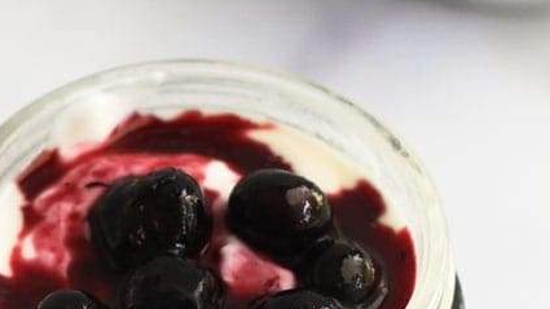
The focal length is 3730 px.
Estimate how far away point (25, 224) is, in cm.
46.0
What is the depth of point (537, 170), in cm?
57.3
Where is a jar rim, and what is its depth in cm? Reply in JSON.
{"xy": [209, 87], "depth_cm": 47.3}
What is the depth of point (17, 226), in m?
0.459
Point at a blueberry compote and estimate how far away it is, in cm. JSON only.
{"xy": [201, 261], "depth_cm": 45.1}
